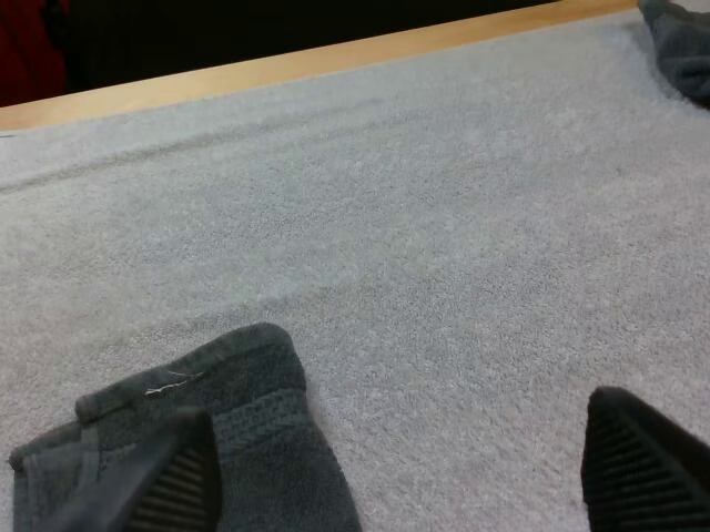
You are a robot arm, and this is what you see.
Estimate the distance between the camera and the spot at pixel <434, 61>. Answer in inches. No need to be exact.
About 18 inches from the camera.

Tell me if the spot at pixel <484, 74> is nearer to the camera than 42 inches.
Yes

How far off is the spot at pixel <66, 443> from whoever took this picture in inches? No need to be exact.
Maybe 11 inches.

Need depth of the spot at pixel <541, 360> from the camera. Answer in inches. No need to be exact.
Approximately 12 inches.

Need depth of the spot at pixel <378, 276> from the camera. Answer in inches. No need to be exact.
It's roughly 13 inches from the lens.

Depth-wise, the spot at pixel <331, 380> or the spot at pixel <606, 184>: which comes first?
The spot at pixel <331, 380> is nearer.

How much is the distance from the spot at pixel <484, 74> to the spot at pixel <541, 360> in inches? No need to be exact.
Approximately 9 inches.

